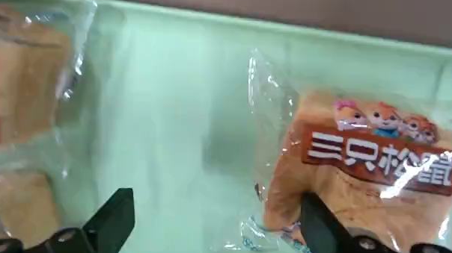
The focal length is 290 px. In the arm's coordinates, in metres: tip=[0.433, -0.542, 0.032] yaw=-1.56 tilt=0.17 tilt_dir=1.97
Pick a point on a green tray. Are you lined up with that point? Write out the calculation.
Green tray: pixel (162, 102)
Going straight down, the gripper lands at: (231, 170)
Offset right in the picture ≈ -0.044 m
Offset up in the picture ≈ 0.043 m
Picture right, in the arm's axes = (cos(yaw), sin(yaw)) = (cos(-1.56), sin(-1.56)) = (0.011, -1.000)
Picture up, in the arm's axes = (-sin(yaw), cos(yaw)) = (1.000, 0.011)
Move = offset right × picture right + offset up × picture up = -0.044 × (0.011, -1.000) + 0.043 × (1.000, 0.011) = (0.043, 0.044) m
Goal = tip + move = (0.433, -0.542) + (0.043, 0.044) = (0.476, -0.498) m
Length of the move = √(0.043² + 0.044²) = 0.062 m
Lined up (within 0.02 m)? 0.062 ≥ 0.02, so no
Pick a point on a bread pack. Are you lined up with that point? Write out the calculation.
Bread pack: pixel (390, 172)
Going straight down, the gripper lands at: (231, 170)
Offset right in the picture ≈ 0.080 m
Offset up in the picture ≈ 0.022 m
Picture right, in the arm's axes = (cos(yaw), sin(yaw)) = (cos(-1.56), sin(-1.56)) = (0.011, -1.000)
Picture up, in the arm's axes = (-sin(yaw), cos(yaw)) = (1.000, 0.011)
Move = offset right × picture right + offset up × picture up = 0.080 × (0.011, -1.000) + 0.022 × (1.000, 0.011) = (0.023, -0.080) m
Goal = tip + move = (0.433, -0.542) + (0.023, -0.080) = (0.456, -0.622) m
Length of the move = √(0.023² + (-0.080)²) = 0.083 m
Lined up (within 0.02 m)? 0.083 ≥ 0.02, so no
